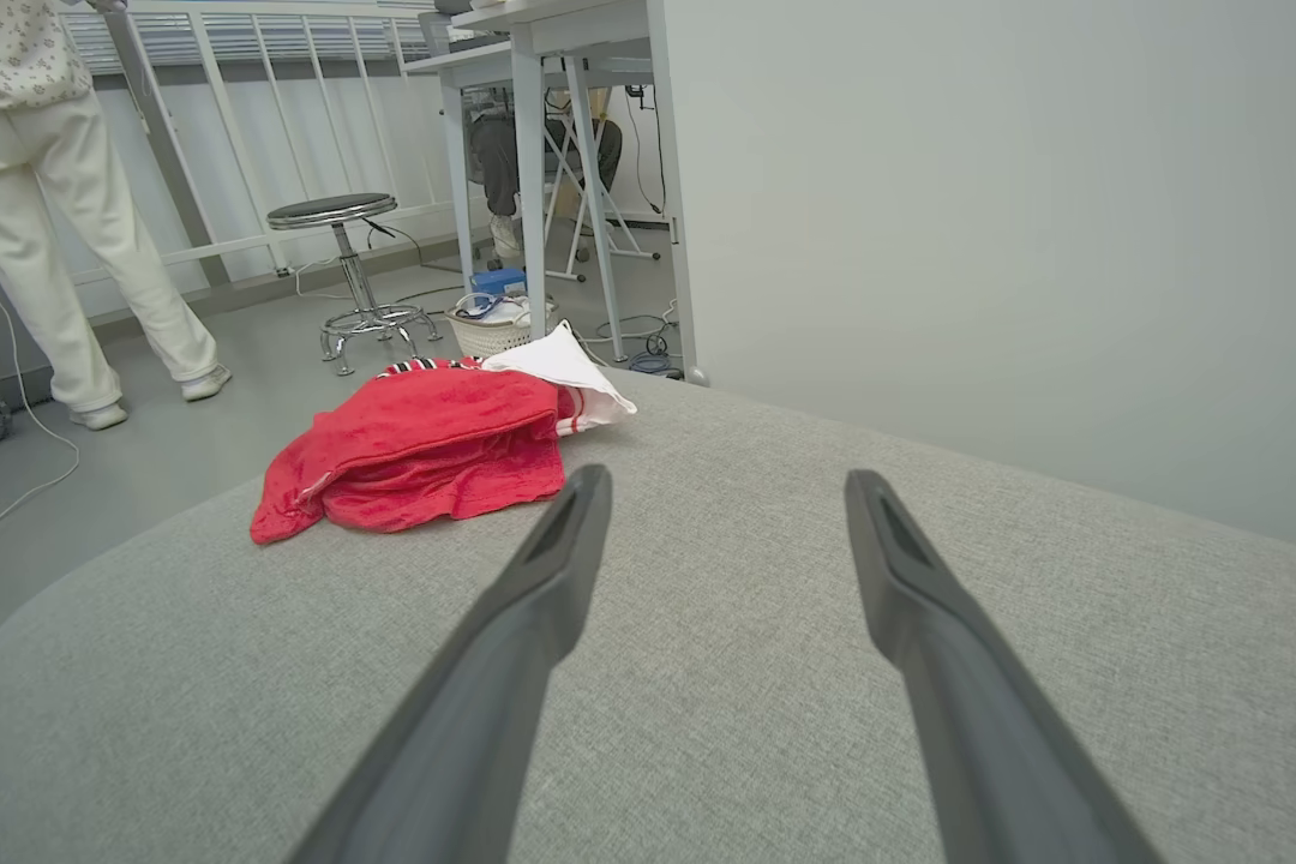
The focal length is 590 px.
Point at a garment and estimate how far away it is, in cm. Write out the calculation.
Pixel: (419, 451)
Edge pixels: (267, 474), (560, 419)
Apparent size = √((560 - 267)² + (474 - 419)²) = 298 px
Actual size ≈ 19.9 cm
Distance = focal length × actual size / apparent size = 590 × 19.9 / 298 = 39.4 cm
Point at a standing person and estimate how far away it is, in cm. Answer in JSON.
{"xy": [88, 177], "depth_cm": 138.2}
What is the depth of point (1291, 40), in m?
0.361
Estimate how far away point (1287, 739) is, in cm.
19.7
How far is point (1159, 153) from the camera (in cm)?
43.2
